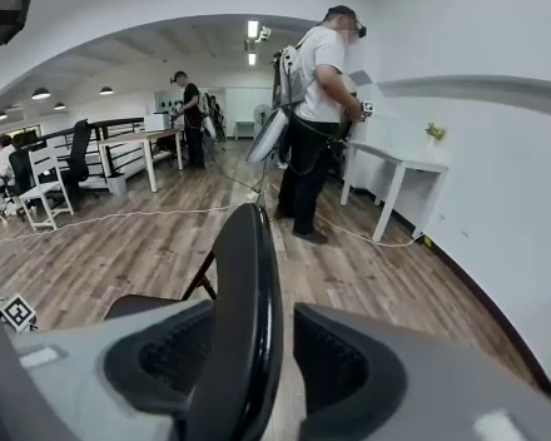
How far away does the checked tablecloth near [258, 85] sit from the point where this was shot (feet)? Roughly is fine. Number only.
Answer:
Not visible
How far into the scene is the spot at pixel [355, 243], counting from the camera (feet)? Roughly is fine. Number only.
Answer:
5
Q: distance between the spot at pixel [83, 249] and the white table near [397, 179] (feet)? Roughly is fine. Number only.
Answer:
9
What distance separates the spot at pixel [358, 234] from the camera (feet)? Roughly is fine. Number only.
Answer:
6
